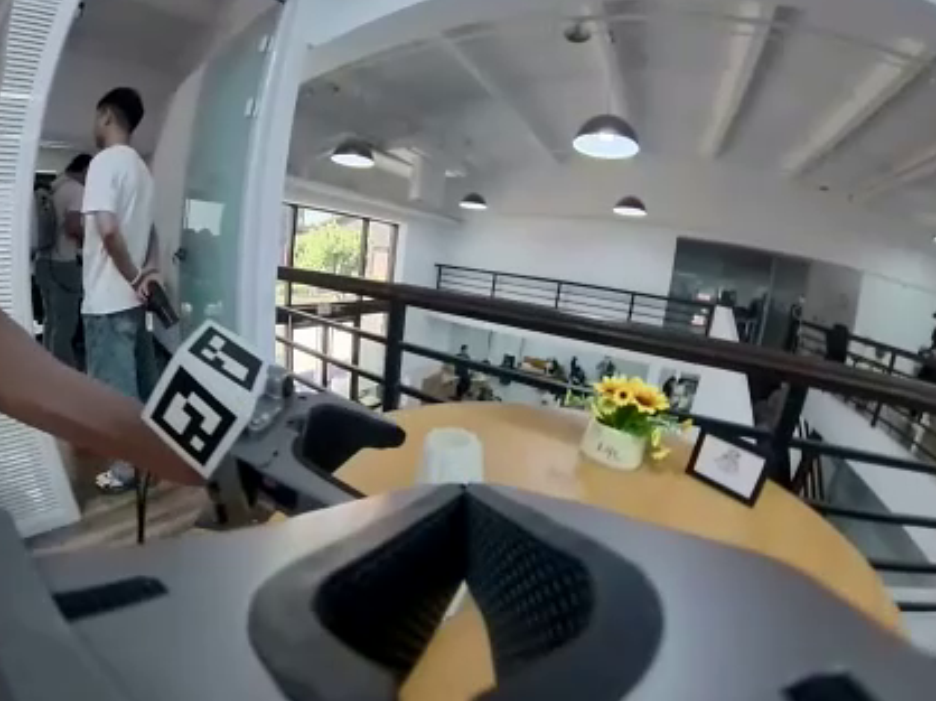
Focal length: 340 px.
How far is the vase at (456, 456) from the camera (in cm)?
27.0
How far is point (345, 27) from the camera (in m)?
1.157
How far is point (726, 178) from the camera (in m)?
4.091
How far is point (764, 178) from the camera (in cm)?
382.0
